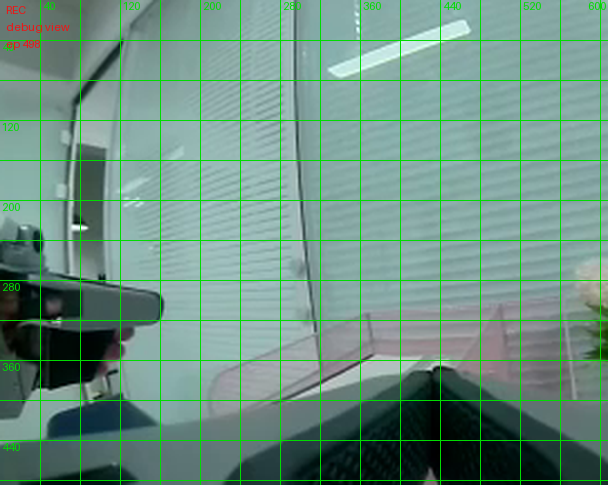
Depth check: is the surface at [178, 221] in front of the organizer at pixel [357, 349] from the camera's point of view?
nope
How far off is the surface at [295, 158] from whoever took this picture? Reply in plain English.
The camera sees the surface at [295, 158] at a depth of 72.0 cm.
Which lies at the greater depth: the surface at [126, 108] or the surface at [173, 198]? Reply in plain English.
Of the surface at [126, 108] and the surface at [173, 198], the one farther from the camera is the surface at [126, 108].
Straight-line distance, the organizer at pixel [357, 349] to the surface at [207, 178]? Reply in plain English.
The real-world distance between the organizer at pixel [357, 349] and the surface at [207, 178] is approximately 64.4 cm.
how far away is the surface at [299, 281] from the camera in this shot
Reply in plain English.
The distance from the camera to the surface at [299, 281] is 72.6 cm.
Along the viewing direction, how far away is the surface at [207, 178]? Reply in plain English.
From the lens, the surface at [207, 178] is about 95.0 cm away.
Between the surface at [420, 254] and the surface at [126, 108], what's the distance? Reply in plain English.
The estimated distance from the surface at [126, 108] to the surface at [420, 254] is 137.5 cm.
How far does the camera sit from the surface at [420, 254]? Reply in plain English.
In this image, the depth of the surface at [420, 254] is roughly 54.5 cm.
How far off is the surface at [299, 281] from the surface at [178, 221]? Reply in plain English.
The segment joining the surface at [178, 221] and the surface at [299, 281] has a length of 50.7 cm.
